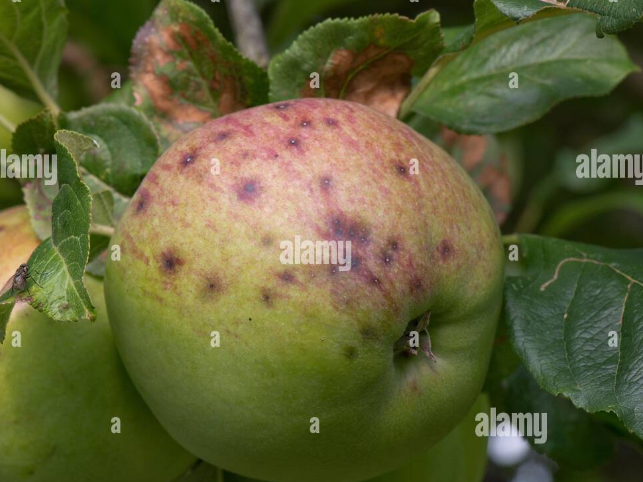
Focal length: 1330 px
[request] What would you say the width of the large green apple @ (307, 319) is?
[reply] ~81mm.
[request] Camera-wise, the leaf with brown blotch @ (358, 59) or the large green apple @ (307, 319), which is closer?
[reply] The large green apple.
